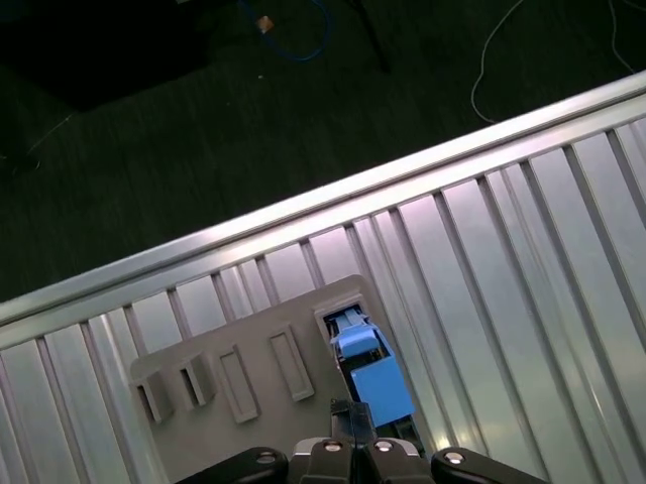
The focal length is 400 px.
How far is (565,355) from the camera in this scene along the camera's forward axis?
327 mm

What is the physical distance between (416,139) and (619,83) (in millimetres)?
844

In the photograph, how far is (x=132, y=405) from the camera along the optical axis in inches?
12.94

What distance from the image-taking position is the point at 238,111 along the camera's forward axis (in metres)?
1.17

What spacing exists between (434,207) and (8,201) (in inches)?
52.16

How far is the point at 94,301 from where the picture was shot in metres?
0.34

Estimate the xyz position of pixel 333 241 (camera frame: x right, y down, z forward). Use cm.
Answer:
(0.9, -0.5, 33.6)

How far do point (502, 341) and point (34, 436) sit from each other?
39.6 cm

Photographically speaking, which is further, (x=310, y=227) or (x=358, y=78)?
(x=358, y=78)

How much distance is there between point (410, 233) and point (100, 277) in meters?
0.26

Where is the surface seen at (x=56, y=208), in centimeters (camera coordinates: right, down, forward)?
(-78.7, -11.5, 116.2)

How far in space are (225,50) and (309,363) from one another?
1.13 metres

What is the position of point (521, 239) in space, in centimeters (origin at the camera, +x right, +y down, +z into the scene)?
(16.7, -0.6, 33.4)

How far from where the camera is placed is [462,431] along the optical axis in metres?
0.32

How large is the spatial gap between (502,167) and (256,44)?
1.06 metres

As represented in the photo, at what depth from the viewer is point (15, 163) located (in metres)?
1.15

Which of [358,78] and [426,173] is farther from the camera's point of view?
[358,78]

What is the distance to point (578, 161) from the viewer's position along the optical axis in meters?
0.34

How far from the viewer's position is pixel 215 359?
0.31 metres

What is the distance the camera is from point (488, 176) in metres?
0.34

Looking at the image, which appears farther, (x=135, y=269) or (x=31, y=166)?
(x=31, y=166)
